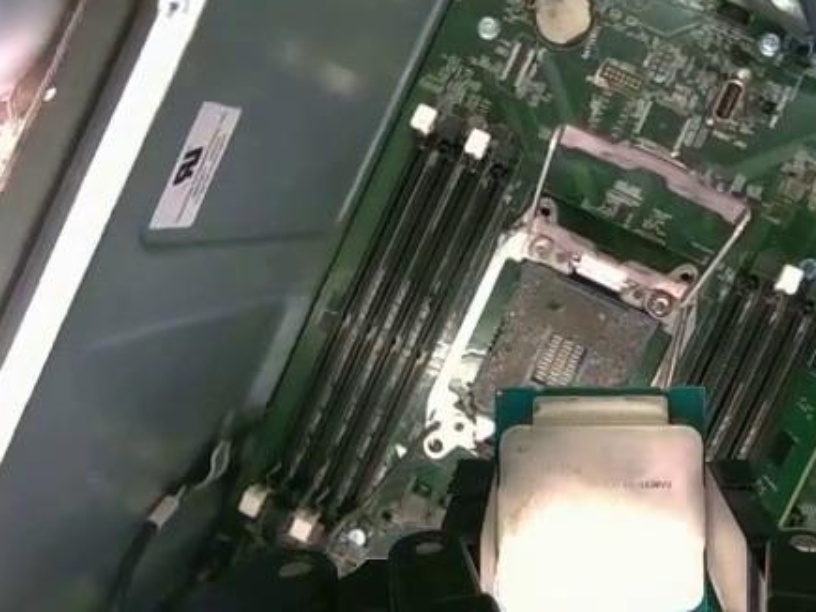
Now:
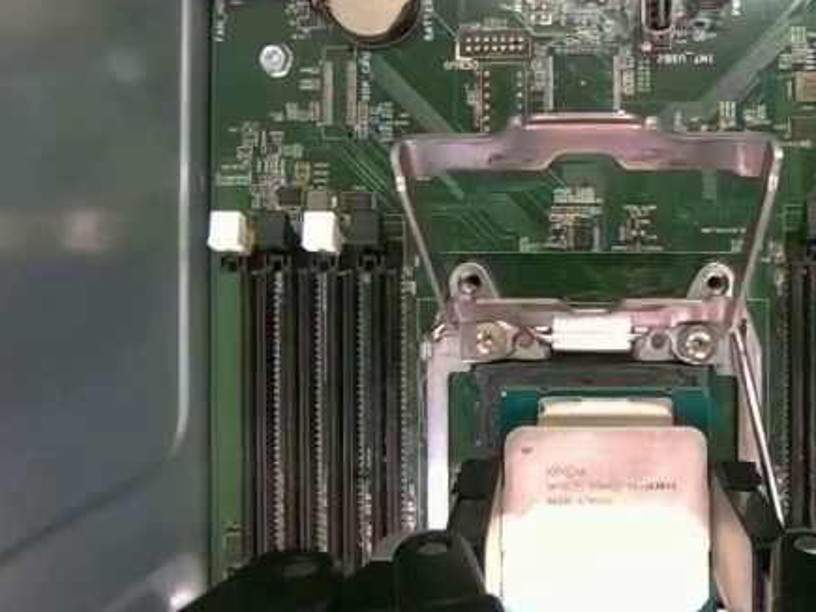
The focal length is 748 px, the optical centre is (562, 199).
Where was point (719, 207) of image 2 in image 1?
[708, 234]
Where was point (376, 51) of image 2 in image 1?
[550, 50]
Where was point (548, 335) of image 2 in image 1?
[576, 261]
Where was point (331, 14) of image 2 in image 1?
[535, 17]
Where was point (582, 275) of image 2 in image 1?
[609, 236]
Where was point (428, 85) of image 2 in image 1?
[571, 84]
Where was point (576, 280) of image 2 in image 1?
[604, 237]
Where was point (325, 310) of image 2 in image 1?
[452, 188]
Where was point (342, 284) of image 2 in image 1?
[470, 177]
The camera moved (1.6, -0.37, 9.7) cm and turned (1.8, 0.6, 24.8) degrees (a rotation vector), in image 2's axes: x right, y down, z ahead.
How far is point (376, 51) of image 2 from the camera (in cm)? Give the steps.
Same point in image 1: (550, 50)
Lens distortion: small
Corrected for the turn = (550, 50) rotated by (-1.8, -0.6, -24.8) degrees = (486, 94)
Parallax in x = 486 − 376 = 110 px
Pixels from centre = 486 − 562 = -76 px
Depth = (focal length × move right − pixels from centre × move ahead) ÷ parallax = (748 × 1.6 − (-76) × 9.7) ÷ 110 = (1196.8 − (-737.2)) ÷ 110 = 1934 ÷ 110 = 17.6 cm
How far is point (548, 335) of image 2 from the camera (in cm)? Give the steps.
Same point in image 1: (576, 261)
Lens distortion: small
Corrected for the turn = (576, 261) rotated by (-1.8, -0.6, -24.8) degrees = (598, 274)
Parallax in y = 274 − 335 = -61 px
Pixels from centre = 274 − 199 = 75 px
Depth = (focal length × move down − pixels from centre × move ahead) ÷ parallax = (748 × (-0.37) − 75 × 9.7) ÷ (-61) = (-276.76 − 727.5) ÷ (-61) = -1004.26 ÷ (-61) = 16.5 cm
